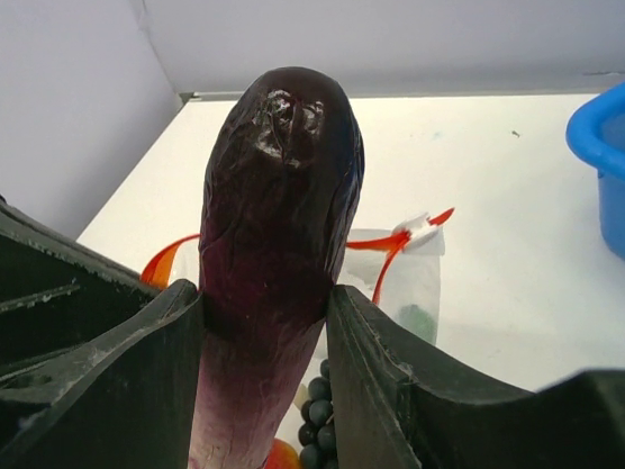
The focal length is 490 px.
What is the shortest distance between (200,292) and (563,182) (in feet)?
1.507

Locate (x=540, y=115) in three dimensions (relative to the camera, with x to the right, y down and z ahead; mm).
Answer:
(253, -133, 563)

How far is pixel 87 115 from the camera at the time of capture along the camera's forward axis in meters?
0.697

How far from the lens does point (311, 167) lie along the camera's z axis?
4.39 inches

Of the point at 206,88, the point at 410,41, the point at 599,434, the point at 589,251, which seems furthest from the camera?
the point at 206,88

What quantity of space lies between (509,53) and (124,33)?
1.834 ft

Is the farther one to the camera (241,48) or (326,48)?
(241,48)

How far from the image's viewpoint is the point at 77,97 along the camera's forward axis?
2.224ft

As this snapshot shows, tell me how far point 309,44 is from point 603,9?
1.145ft

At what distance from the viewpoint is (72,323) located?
0.163 metres

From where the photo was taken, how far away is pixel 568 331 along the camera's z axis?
395mm

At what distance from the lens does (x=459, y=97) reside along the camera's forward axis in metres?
0.656

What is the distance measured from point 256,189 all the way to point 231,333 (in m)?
0.042

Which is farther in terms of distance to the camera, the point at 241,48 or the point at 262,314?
the point at 241,48

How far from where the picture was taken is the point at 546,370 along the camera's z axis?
14.92 inches

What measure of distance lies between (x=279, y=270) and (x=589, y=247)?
0.402m

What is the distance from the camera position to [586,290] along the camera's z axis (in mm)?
413

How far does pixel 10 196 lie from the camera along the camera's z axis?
60.4 cm

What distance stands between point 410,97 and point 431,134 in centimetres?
11.7

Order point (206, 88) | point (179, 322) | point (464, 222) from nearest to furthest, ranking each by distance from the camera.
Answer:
point (179, 322) → point (464, 222) → point (206, 88)

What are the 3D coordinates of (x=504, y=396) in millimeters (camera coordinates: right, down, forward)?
(13, 11, 34)

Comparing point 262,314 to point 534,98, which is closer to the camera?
point 262,314

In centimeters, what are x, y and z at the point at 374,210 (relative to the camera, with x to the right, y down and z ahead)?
(6.7, -2.6, 53.7)
